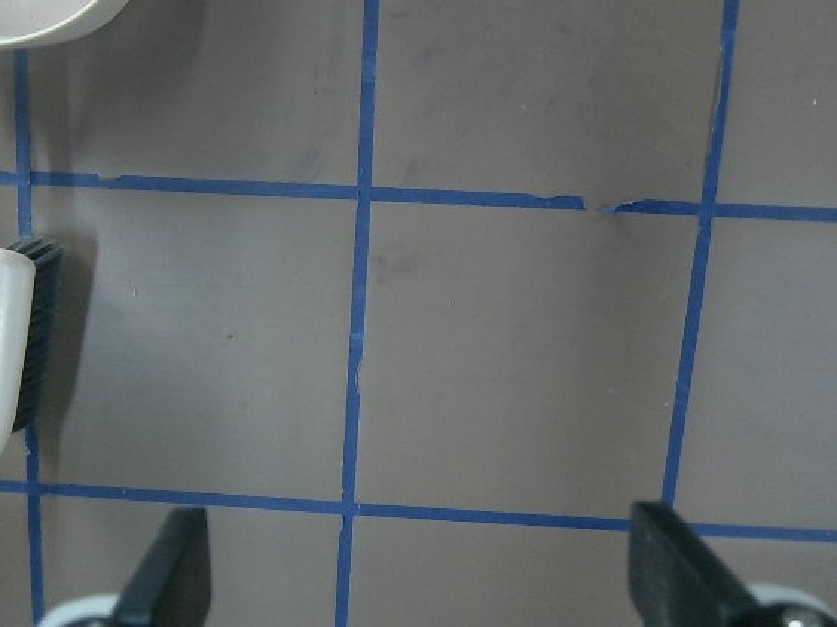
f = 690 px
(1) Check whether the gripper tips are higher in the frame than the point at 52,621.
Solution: yes
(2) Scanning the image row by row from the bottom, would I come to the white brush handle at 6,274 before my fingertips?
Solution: no
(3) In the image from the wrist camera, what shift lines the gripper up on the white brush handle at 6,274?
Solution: 0.244 m left, 0.029 m up
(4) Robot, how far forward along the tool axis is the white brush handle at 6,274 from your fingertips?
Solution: 0.289 m
